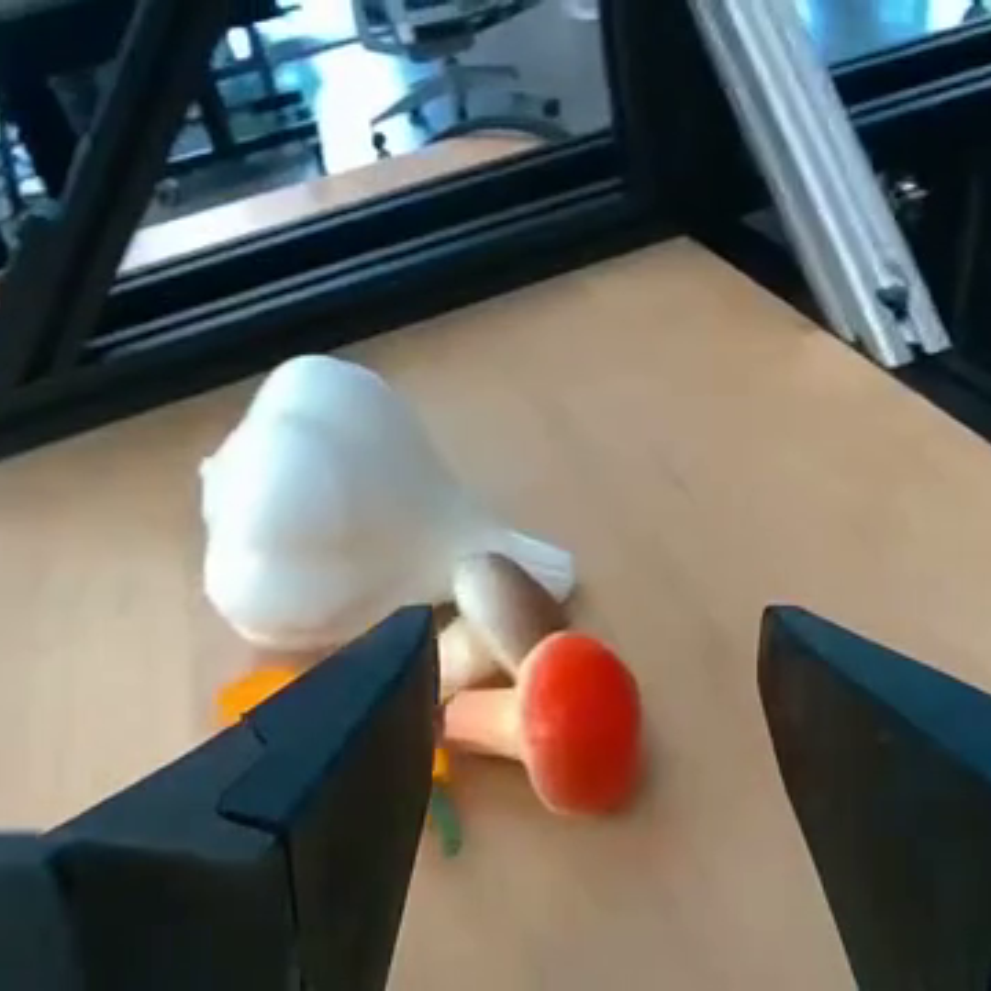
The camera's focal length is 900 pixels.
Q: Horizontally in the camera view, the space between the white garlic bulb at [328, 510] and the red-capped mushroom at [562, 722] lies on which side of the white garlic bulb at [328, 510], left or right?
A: right
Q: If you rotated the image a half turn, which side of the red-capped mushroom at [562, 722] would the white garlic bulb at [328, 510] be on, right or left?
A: right
